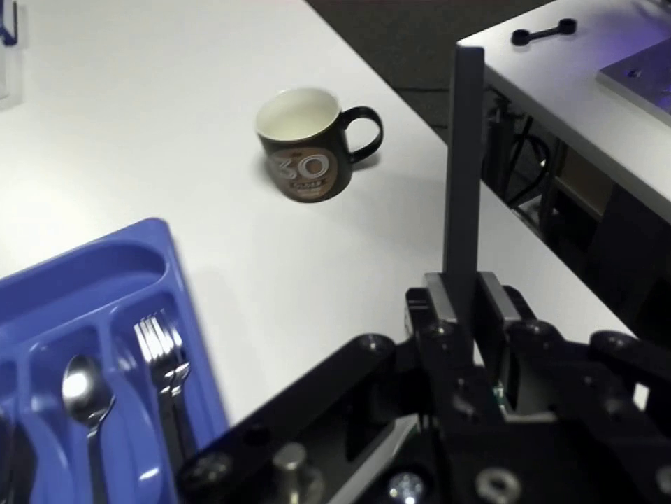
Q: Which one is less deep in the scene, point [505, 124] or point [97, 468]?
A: point [97, 468]
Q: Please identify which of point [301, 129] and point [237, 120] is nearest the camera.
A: point [301, 129]
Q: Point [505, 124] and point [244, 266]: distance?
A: about 0.40 m
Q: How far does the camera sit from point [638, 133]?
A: about 0.48 m
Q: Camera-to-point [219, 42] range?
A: about 0.78 m
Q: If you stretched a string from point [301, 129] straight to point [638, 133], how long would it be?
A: about 0.35 m
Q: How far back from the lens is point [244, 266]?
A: about 0.49 m
